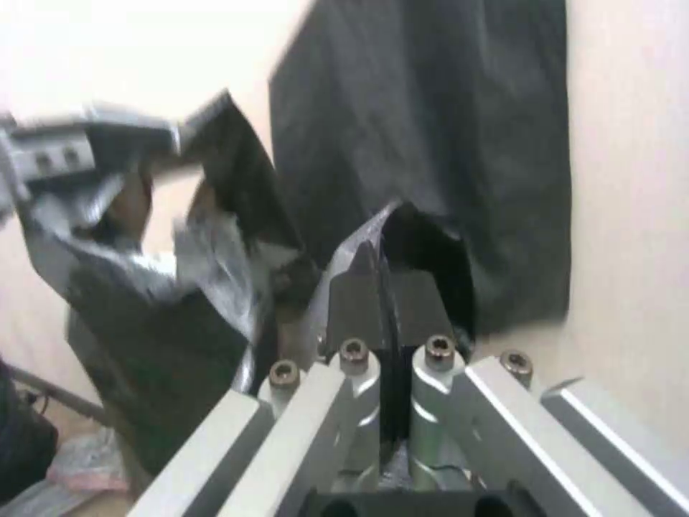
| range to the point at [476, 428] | 0.08 m |
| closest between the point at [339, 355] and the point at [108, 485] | the point at [339, 355] |
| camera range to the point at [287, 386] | 0.08 m |
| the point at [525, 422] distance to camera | 0.06 m |
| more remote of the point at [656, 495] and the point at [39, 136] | the point at [39, 136] |
